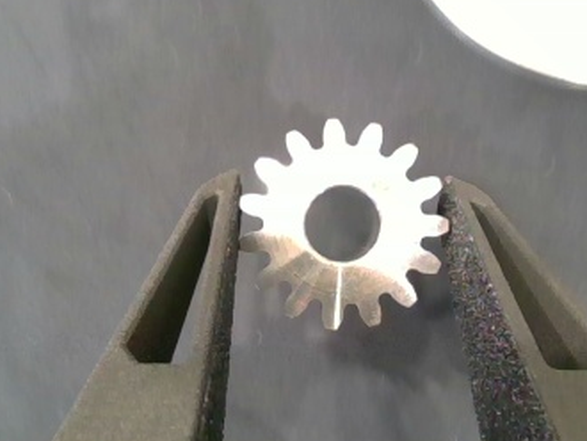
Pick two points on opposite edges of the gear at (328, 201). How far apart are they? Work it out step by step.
True size ≈ 3.9 cm
Opposite edges: (286, 145), (406, 304)
Size in pixels = sqrt((406 - 286)^2 + (304 - 145)^2) = 199 px
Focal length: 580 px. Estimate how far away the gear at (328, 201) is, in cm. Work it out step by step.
Distance = focal length * true size / size in pixels = 580 * 3.9 / 199 = 11.4 cm
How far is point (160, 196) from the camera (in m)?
0.190
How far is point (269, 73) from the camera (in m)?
0.190
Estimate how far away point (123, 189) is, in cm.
19.1
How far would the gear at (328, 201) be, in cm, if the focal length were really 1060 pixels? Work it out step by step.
Distance = focal length * true size / size in pixels = 1060 * 3.9 / 199 = 20.8 cm
